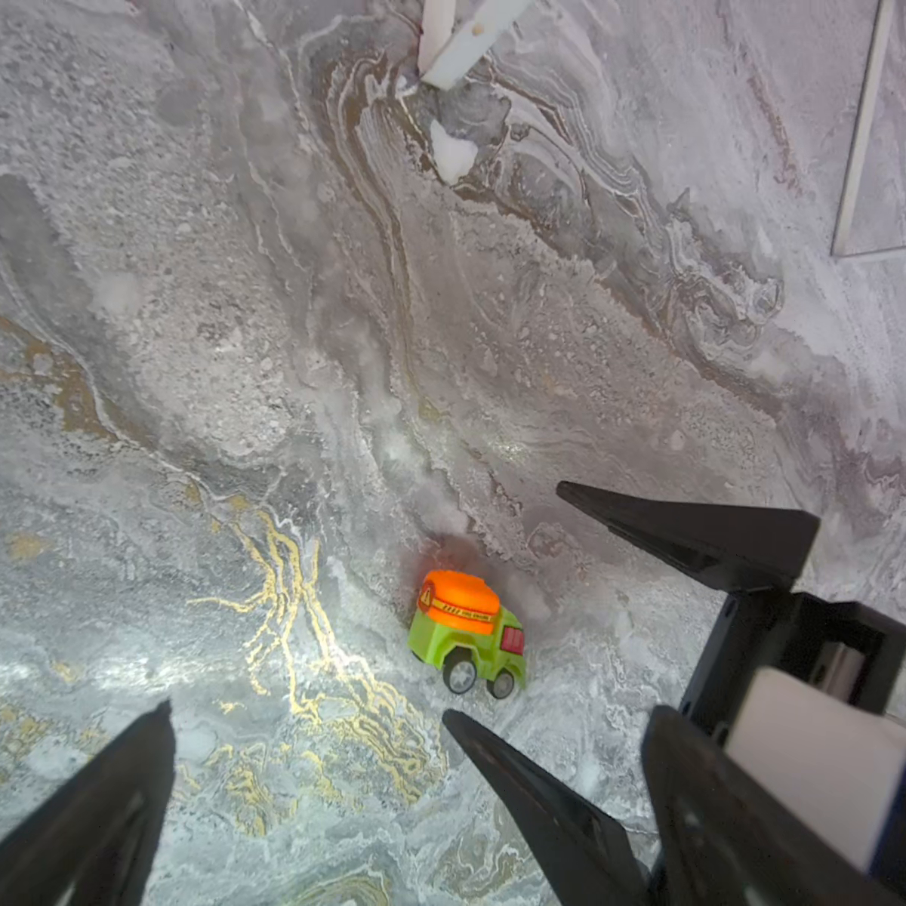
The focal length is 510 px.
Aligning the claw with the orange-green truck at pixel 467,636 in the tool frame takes 2 centimetres right and 6 centimetres down.
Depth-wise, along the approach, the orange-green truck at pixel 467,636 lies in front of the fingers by 8 centimetres.
